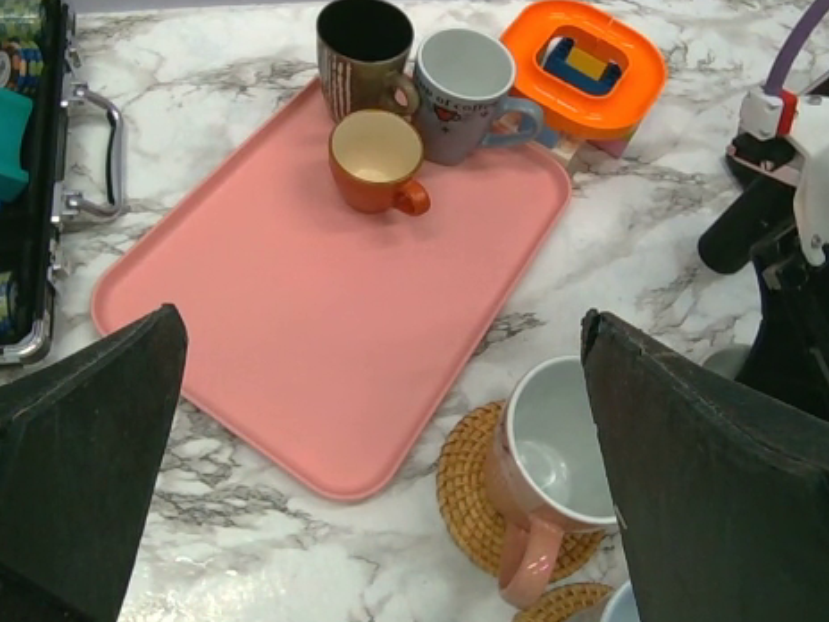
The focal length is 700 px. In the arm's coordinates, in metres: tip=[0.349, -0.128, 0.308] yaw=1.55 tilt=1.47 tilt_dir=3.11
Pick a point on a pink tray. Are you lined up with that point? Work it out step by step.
Pink tray: pixel (338, 319)
Going straight down, the gripper lands at: (320, 566)
Error right in the picture ≈ 0.001 m
Error up in the picture ≈ 0.150 m
Picture right, in the arm's axes = (cos(yaw), sin(yaw)) = (cos(1.55), sin(1.55)) = (0.021, 1.000)
Picture up, in the arm's axes = (-sin(yaw), cos(yaw)) = (-1.000, 0.021)
Move = error right · picture right + error up · picture up = 0.001 · (0.021, 1.000) + 0.150 · (-1.000, 0.021) = (-0.150, 0.004) m
Target = tip + move = (0.349, -0.128) + (-0.150, 0.004) = (0.199, -0.124) m
Length of the move = √((-0.150)² + 0.004²) = 0.150 m
Lined up (within 0.02 m)? 0.150 ≥ 0.02, so no
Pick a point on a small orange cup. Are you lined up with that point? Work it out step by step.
Small orange cup: pixel (374, 145)
Going straight down, the gripper lands at: (320, 566)
Error right in the picture ≈ 0.015 m
Error up in the picture ≈ 0.252 m
Picture right, in the arm's axes = (cos(yaw), sin(yaw)) = (cos(1.55), sin(1.55)) = (0.021, 1.000)
Picture up, in the arm's axes = (-sin(yaw), cos(yaw)) = (-1.000, 0.021)
Move = error right · picture right + error up · picture up = 0.015 · (0.021, 1.000) + 0.252 · (-1.000, 0.021) = (-0.252, 0.020) m
Target = tip + move = (0.349, -0.128) + (-0.252, 0.020) = (0.097, -0.108) m
Length of the move = √((-0.252)² + 0.020²) = 0.253 m
Lined up (within 0.02 m)? 0.253 ≥ 0.02, so no
